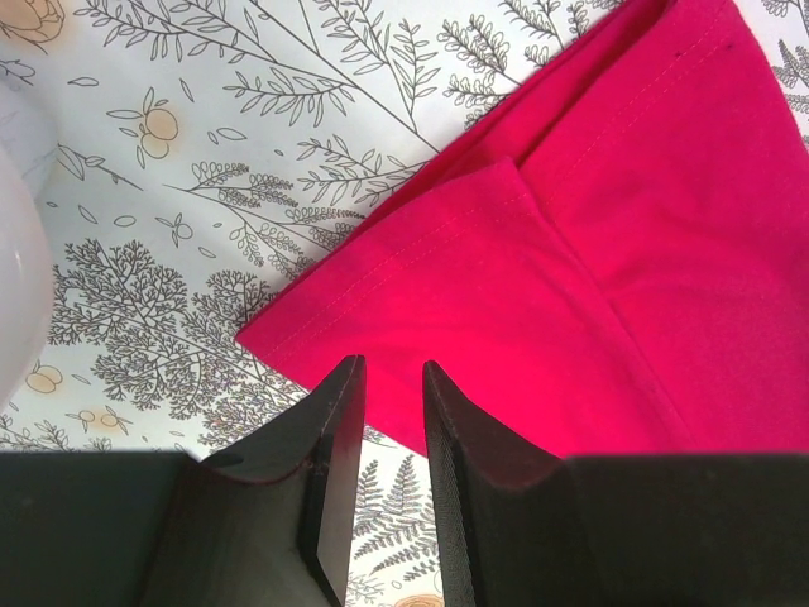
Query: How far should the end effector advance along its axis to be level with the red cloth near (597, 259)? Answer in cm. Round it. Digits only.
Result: 6
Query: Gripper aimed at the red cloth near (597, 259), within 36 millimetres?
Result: no
